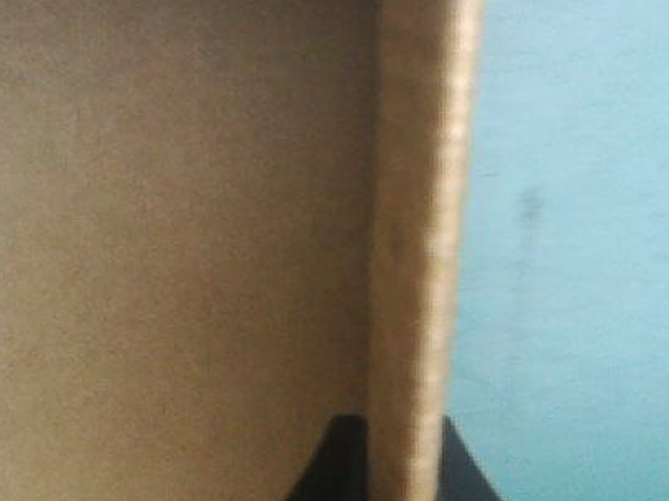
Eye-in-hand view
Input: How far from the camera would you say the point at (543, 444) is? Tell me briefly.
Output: Roughly 24.8 cm from the viewpoint.
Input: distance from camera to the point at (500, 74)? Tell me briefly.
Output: Around 23.6 cm.
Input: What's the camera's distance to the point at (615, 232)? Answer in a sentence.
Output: It's 24.2 cm away.
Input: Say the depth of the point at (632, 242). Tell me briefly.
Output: Estimated at 24.3 cm.
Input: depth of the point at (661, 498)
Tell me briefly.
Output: Close to 25.2 cm.
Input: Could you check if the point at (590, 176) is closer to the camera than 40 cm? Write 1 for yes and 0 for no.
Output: 1
